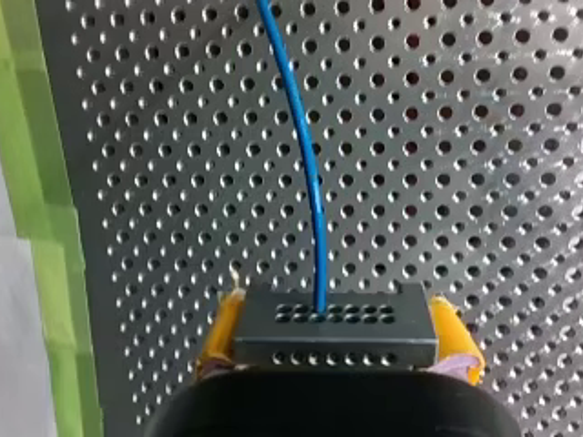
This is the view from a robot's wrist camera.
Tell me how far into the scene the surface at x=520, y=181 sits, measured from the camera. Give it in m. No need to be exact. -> I'd estimate 0.32 meters.
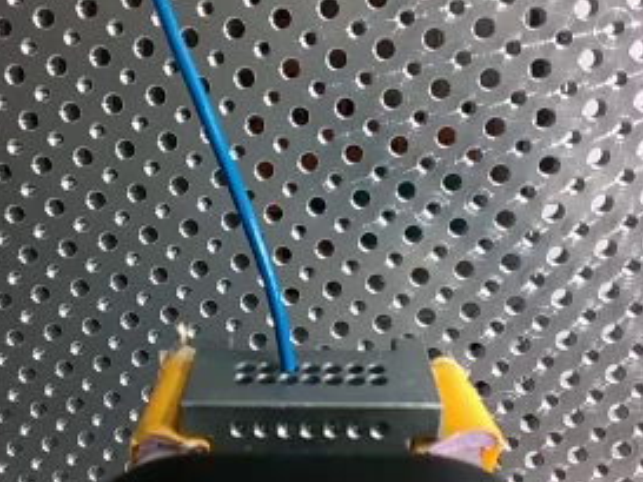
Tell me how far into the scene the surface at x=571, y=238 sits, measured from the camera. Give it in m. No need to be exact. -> I'd estimate 0.31 meters.
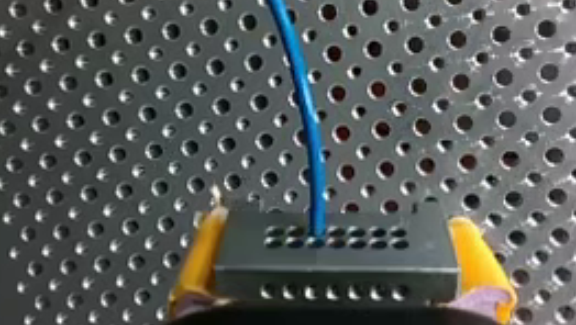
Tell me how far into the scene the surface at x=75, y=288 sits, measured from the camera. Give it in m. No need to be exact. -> I'd estimate 0.38 meters.
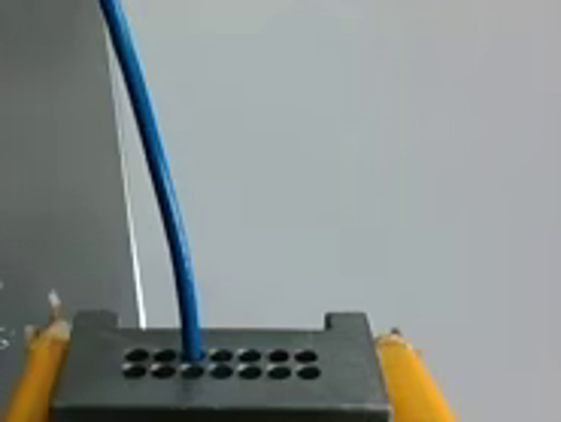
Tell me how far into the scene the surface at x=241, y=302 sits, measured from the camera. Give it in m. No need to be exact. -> I'd estimate 0.33 meters.
